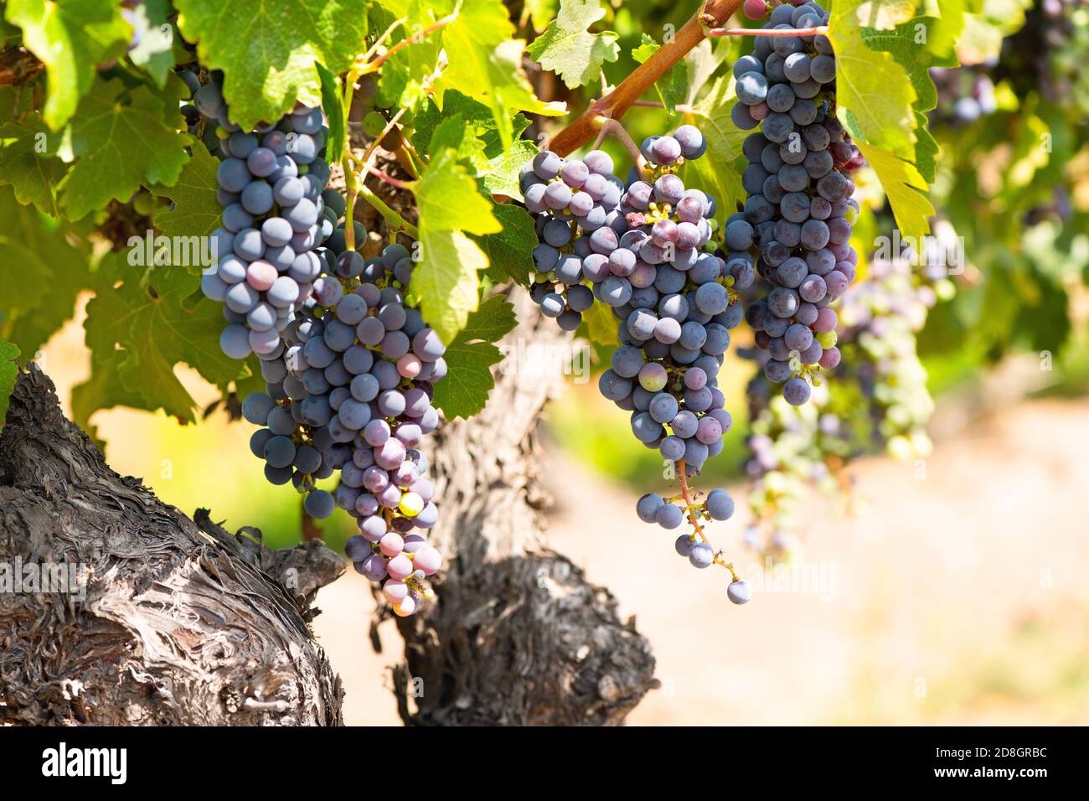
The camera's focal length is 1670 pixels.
Which object is bigger overall: the green leaf located at (x=450, y=245) or the bunch of blue grapes located at (x=646, y=299)? Return JSON. -> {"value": "bunch of blue grapes"}
How much jaw opening does the twig located at (x=769, y=32) require? In m, please. Return JSON. -> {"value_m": 0.003}
How wide is the bunch of blue grapes located at (x=646, y=299) where the fingers would close on it? In m, please. Return JSON. -> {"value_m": 0.095}
